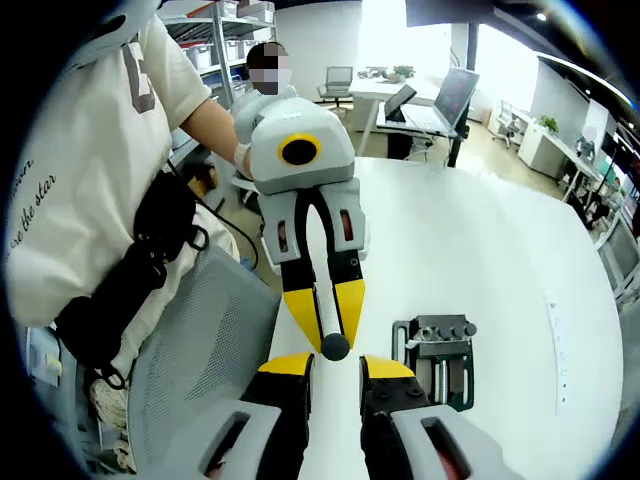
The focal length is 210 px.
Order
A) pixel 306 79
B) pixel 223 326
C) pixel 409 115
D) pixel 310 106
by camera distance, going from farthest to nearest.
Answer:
1. pixel 306 79
2. pixel 409 115
3. pixel 223 326
4. pixel 310 106

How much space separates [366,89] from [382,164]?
1582mm

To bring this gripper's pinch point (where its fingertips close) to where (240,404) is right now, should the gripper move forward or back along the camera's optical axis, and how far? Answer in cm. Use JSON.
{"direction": "back", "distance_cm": 7.3}

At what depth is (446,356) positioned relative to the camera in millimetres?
235

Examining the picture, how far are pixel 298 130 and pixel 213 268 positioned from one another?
8.80 inches

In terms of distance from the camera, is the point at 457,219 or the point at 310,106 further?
the point at 457,219

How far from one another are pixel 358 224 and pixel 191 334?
0.816 feet

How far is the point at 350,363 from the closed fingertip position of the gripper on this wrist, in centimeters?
18.5

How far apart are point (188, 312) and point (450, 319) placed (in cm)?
36.0

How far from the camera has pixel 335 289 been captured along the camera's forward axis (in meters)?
0.144

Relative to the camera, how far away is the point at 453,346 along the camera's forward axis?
0.237 meters

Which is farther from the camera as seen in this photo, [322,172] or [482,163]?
[482,163]

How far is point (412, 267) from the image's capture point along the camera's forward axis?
0.370 m

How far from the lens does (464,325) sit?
25.3 cm

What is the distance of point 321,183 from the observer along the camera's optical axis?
0.162m

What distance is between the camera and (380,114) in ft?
2.094

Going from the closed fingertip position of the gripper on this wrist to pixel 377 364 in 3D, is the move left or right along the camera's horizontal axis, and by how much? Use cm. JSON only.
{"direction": "right", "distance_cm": 1.9}

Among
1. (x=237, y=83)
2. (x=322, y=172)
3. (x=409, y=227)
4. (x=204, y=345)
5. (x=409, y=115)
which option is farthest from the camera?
(x=237, y=83)

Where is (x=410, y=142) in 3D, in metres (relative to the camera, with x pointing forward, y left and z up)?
(1.860, -0.824, 1.148)

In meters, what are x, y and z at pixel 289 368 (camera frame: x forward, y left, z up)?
(0.084, 0.018, -0.051)

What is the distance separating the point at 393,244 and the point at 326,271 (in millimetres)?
143

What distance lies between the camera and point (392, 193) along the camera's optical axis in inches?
19.68

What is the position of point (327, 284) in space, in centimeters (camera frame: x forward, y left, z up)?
(36.1, 0.5, -5.3)

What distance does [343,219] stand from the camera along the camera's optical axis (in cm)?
15.8

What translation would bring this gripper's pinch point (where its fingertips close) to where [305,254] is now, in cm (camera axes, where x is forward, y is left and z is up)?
(3.2, 2.3, 6.1)

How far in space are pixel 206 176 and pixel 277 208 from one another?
1.802 m

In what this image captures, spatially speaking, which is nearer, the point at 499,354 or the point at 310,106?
the point at 310,106
